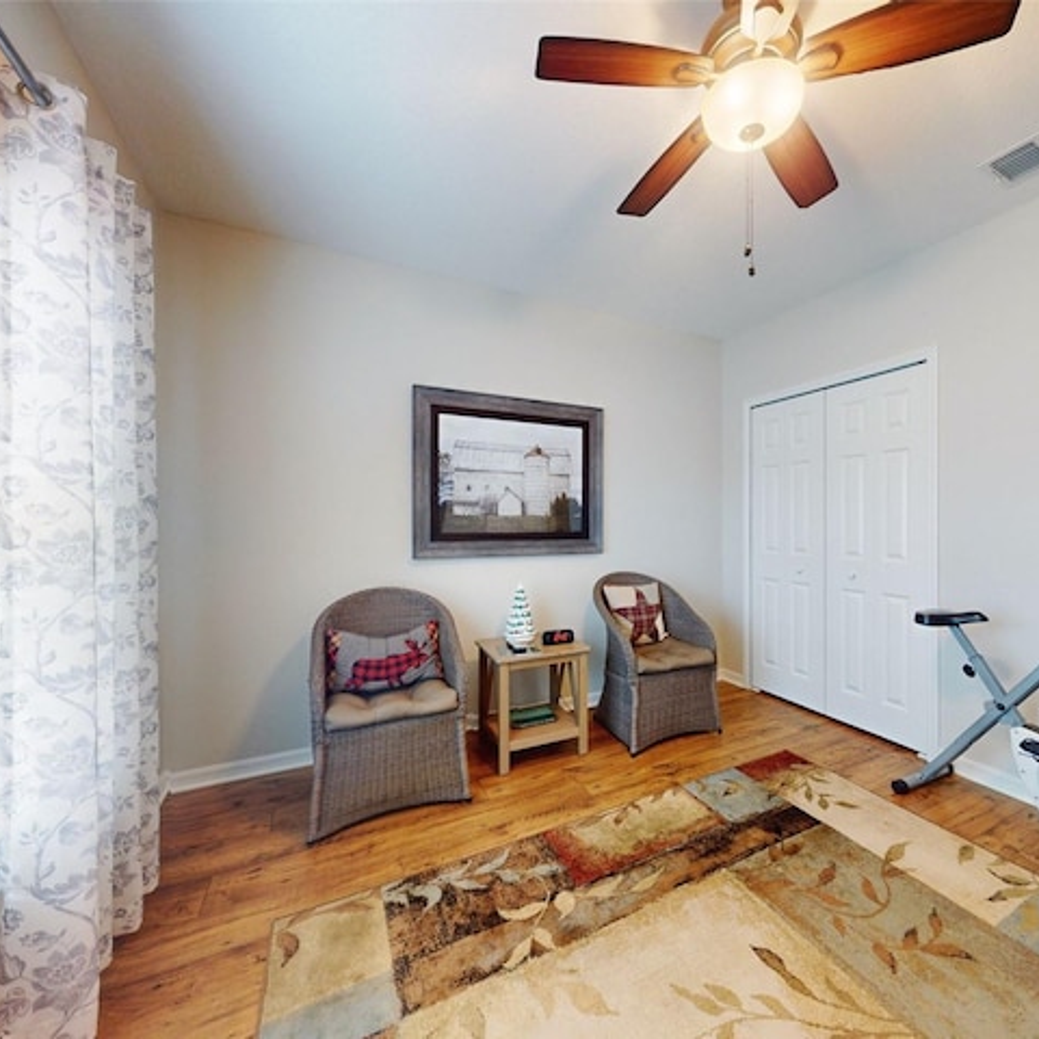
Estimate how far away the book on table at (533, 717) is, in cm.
266.4
